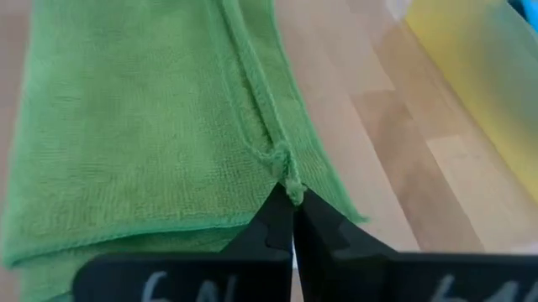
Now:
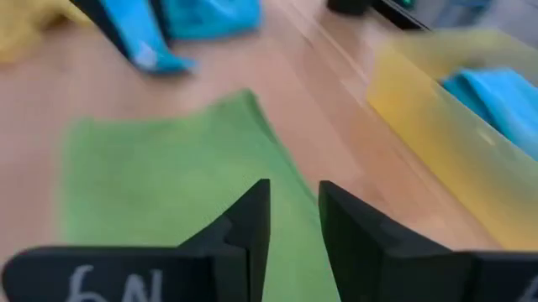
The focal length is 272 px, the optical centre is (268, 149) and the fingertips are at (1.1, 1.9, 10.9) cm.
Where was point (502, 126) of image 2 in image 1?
out of view
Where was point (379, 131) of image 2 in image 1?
[414, 52]
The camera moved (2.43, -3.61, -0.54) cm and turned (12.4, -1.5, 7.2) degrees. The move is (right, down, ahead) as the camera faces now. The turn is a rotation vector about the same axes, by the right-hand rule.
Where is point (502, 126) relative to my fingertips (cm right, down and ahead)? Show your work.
Same point in image 1: out of view, so can't triangulate
Depth ~ 24.8 cm
Right of the camera ~ 21.7 cm
Down from the camera ~ -2.2 cm
From the fingertips = (right, down, depth) - fingertips = (21.7, -2.2, 24.8) - (1.1, 1.9, 10.9) = (20.6, -4.1, 13.9) cm
Between the fingers? no
